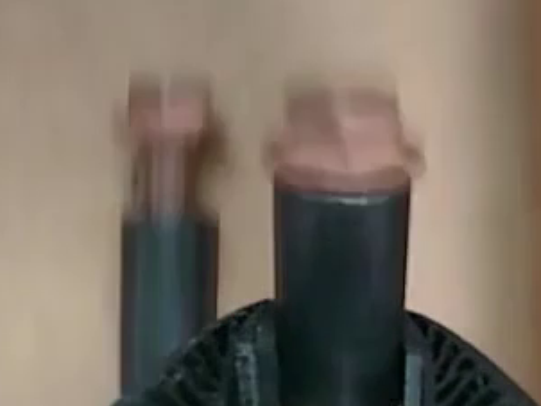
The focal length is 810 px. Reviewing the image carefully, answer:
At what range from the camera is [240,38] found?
0.18 metres

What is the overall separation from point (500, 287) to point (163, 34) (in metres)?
0.09

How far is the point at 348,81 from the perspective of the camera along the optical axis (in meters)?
0.17

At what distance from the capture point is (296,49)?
0.578ft

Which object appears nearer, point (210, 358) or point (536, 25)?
point (210, 358)

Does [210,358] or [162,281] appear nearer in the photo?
[210,358]

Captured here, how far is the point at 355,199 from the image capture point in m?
0.11

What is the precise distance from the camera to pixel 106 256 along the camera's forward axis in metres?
0.18

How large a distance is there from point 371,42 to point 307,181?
7.3cm

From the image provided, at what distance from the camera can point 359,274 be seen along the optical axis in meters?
0.11

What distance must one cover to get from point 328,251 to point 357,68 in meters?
0.07

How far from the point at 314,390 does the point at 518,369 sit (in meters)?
0.07

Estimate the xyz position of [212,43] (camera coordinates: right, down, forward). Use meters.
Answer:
(-0.013, -0.035, 0.179)

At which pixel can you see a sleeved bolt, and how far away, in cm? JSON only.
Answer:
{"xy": [339, 292], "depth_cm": 11.3}

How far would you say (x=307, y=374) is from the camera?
11.9 centimetres

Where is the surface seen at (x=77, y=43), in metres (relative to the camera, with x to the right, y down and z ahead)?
(-0.042, -0.035, 0.184)

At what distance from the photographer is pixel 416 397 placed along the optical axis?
0.382 feet
